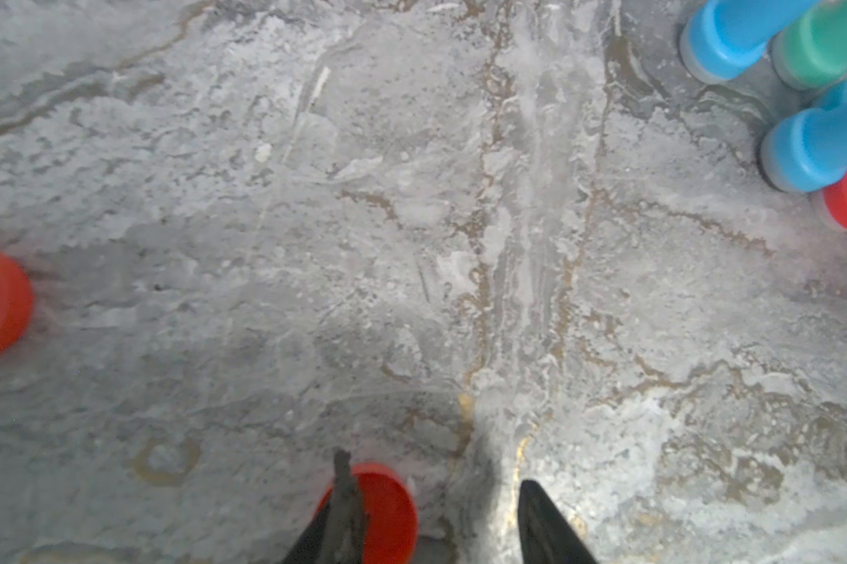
How should the jaws travel relative to themselves to get to the red cap?
Left 1.4 centimeters, down 0.3 centimeters and back 0.3 centimeters.
